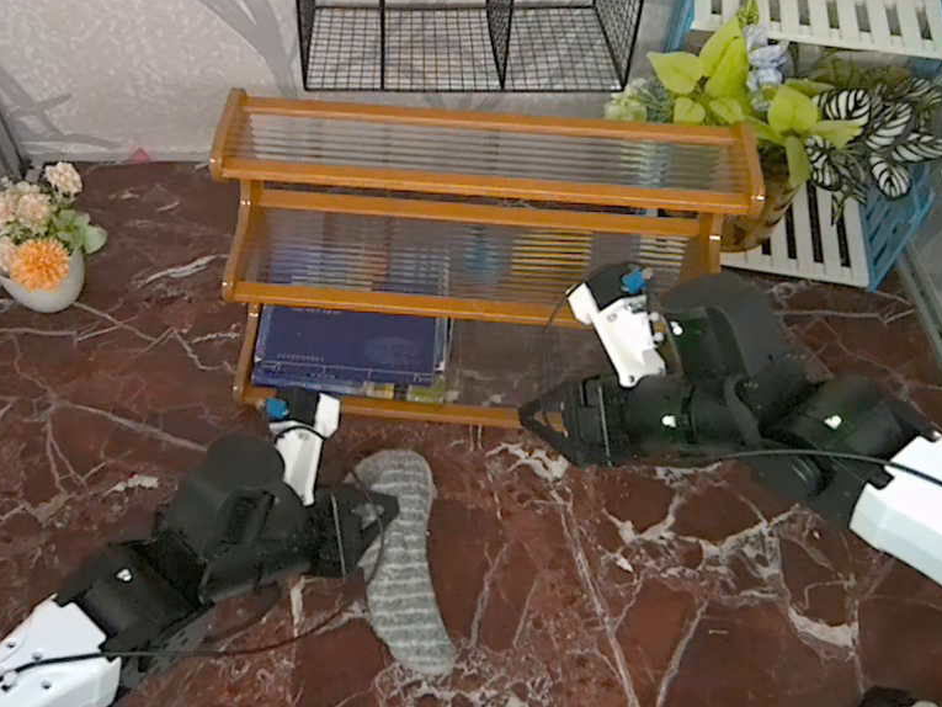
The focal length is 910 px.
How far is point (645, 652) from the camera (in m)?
0.833
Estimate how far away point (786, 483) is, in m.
0.545
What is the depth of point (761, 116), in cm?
93.2
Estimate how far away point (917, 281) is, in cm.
116.3
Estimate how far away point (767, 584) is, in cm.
87.5
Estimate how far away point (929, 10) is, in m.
0.994
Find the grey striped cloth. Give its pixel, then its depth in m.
(415, 633), 0.730 m
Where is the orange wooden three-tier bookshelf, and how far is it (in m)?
(383, 259), 1.076 m
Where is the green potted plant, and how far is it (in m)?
(735, 74), 0.943 m
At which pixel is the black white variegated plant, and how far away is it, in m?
(892, 106), 0.913 m
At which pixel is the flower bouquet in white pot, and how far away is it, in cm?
(36, 234), 99.7 cm
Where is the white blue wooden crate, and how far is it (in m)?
(853, 235), 1.126 m
